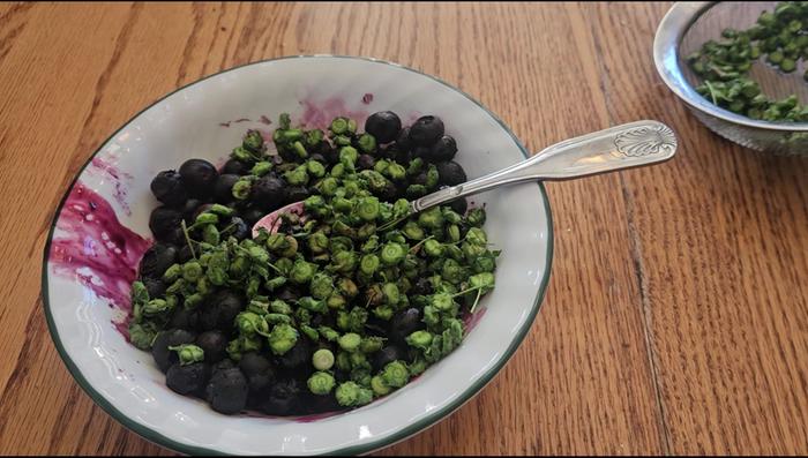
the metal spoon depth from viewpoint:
35.6 centimeters.
